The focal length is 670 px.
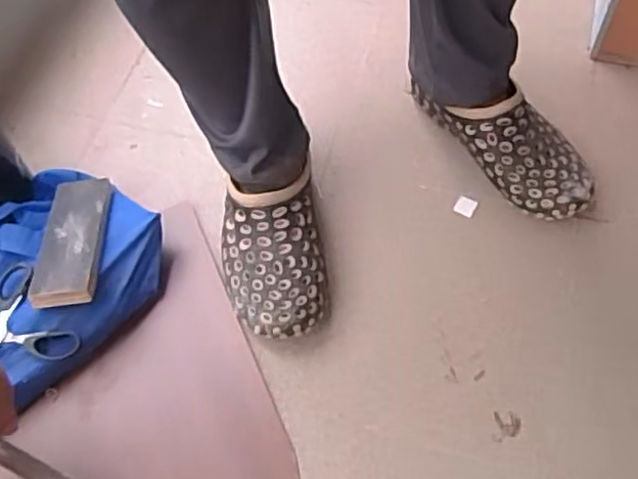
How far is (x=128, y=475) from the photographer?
25.10 inches

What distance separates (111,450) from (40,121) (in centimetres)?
45.9

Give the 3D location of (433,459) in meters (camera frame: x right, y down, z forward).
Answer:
(0.110, 0.212, 0.653)

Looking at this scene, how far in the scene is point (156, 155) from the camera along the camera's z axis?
857mm

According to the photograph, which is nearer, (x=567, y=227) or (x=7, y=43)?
(x=567, y=227)

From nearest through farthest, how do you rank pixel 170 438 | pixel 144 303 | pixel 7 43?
pixel 170 438
pixel 144 303
pixel 7 43

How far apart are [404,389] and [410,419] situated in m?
0.030

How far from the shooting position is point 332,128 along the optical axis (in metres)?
0.877

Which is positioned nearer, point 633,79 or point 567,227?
point 567,227

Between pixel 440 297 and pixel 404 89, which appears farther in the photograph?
pixel 404 89

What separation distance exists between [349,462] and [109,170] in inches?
18.12

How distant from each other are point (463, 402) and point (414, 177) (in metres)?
0.282

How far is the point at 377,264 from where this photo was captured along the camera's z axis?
76.0 centimetres

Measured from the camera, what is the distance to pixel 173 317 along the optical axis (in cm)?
73.9

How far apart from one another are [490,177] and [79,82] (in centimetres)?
56.4

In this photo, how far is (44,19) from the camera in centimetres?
93.7

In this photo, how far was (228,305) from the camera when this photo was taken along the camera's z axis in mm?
727

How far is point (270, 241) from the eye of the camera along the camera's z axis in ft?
2.343

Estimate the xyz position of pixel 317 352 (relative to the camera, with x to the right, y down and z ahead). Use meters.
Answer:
(-0.002, 0.119, 0.709)

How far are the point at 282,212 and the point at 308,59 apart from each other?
1.026 feet

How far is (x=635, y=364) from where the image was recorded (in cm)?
68.2

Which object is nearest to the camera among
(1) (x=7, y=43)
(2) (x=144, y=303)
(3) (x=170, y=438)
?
(3) (x=170, y=438)

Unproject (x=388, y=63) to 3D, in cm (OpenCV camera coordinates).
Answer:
(9.4, -23.9, 91.8)
